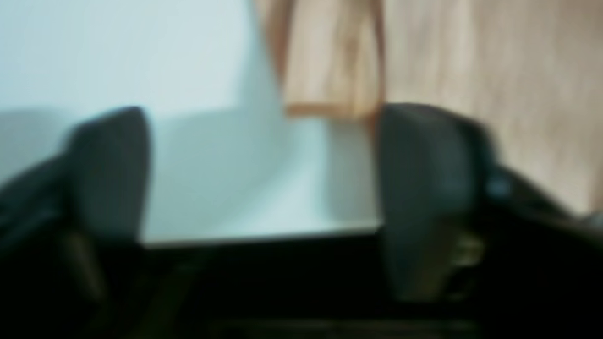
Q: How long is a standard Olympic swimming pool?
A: A standard Olympic swimming pool is 50 metres long.
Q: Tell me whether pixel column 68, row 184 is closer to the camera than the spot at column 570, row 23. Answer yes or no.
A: Yes.
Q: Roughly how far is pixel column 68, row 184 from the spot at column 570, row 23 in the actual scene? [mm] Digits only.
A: 135
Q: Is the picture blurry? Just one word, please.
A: Yes
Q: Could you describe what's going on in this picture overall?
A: It's a blurry close-up looking at a smooth, pale bluish-white surface, with something tan and brown lying across the upper right. Two dark gripper fingers reach in from the lower left and lower right, and the bottom of the view is almost black.
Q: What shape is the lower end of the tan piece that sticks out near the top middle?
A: Squared off, roughly rectangular
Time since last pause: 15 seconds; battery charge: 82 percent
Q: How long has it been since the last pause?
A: It has been 15 seconds since the last pause.
